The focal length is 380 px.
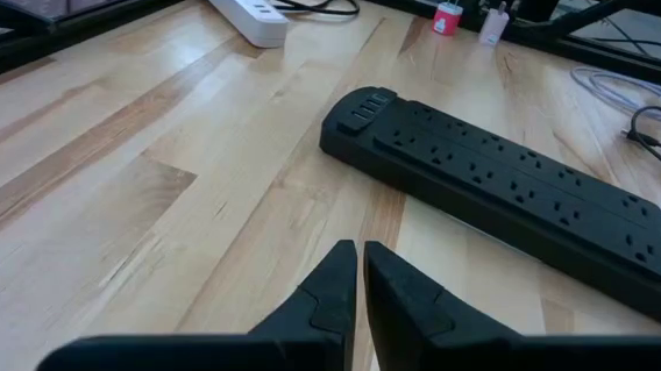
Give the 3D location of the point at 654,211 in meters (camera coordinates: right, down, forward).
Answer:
(0.242, 0.019, 0.282)

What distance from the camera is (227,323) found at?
18.6cm

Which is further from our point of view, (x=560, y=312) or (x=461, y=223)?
(x=461, y=223)

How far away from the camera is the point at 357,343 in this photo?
0.625 feet

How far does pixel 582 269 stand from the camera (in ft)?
0.818

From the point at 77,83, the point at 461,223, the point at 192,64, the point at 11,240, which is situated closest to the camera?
the point at 11,240

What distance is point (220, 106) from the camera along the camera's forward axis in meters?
0.329

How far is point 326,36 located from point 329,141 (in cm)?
25.7

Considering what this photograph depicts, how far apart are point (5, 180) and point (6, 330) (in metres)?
0.106

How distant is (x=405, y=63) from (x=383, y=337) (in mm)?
446

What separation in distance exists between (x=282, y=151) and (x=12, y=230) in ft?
0.570

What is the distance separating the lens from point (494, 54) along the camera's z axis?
567 millimetres

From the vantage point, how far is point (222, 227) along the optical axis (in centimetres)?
23.1

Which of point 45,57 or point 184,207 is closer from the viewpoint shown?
point 184,207

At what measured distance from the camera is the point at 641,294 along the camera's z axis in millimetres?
238

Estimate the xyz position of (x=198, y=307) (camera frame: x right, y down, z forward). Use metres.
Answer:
(-0.067, 0.062, 0.189)

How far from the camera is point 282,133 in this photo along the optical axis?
1.035 ft

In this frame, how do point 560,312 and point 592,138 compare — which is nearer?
point 560,312

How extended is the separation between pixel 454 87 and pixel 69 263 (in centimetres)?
41.4

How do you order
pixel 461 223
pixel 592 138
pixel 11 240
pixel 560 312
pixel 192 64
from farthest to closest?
1. pixel 592 138
2. pixel 192 64
3. pixel 461 223
4. pixel 560 312
5. pixel 11 240

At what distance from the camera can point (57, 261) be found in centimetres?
19.3

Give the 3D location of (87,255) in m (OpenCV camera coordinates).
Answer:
(-0.131, 0.038, 0.199)

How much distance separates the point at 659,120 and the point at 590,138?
16.7 centimetres
